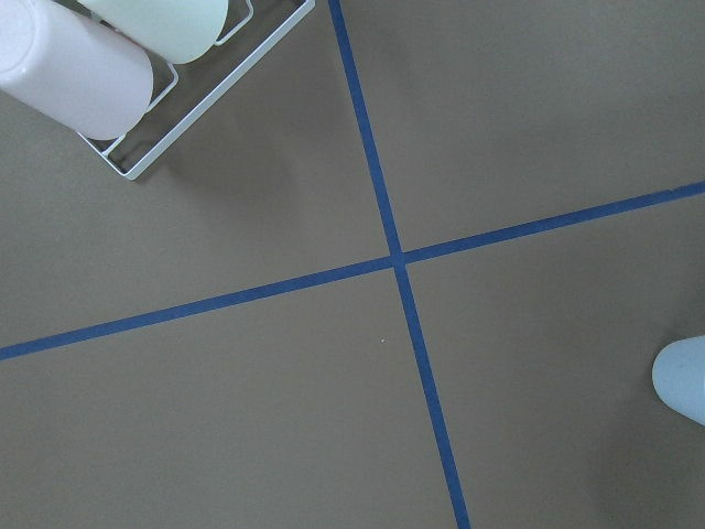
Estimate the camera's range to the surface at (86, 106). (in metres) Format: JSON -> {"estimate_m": 0.324}
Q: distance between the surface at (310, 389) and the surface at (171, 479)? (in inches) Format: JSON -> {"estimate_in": 5.2}
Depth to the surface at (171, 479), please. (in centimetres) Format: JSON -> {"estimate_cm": 41.3}
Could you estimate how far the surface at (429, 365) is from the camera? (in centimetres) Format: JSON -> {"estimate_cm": 41.6}
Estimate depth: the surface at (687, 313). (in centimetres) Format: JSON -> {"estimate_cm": 41.3}
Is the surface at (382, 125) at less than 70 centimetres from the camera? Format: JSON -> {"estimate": true}
